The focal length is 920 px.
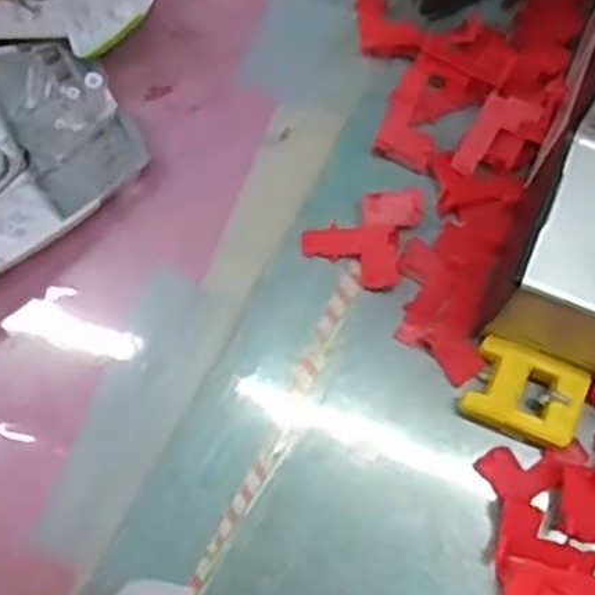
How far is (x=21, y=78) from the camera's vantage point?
1.186 ft

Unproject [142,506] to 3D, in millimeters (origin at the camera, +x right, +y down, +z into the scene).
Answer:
(-55, 74, 334)

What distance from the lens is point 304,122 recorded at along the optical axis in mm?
364

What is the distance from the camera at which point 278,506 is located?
0.333 meters

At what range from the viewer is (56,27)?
14.12 inches

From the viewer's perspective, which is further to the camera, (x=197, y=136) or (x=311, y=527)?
(x=197, y=136)

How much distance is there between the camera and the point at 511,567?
12.54 inches

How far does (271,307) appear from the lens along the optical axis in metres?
0.349

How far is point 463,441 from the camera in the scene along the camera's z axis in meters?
0.338

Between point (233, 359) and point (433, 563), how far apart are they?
10.3 cm

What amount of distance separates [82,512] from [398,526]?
11.3 centimetres

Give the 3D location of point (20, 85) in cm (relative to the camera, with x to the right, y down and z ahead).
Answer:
(-10.7, -8.2, 36.1)

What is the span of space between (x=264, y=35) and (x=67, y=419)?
170 millimetres

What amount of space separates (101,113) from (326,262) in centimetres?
10.4

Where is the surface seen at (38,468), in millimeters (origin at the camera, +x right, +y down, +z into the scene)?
(-93, 61, 339)

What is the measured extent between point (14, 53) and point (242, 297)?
0.428ft

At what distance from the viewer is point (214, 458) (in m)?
0.336

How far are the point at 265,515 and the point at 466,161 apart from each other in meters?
0.152

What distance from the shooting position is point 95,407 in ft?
1.127
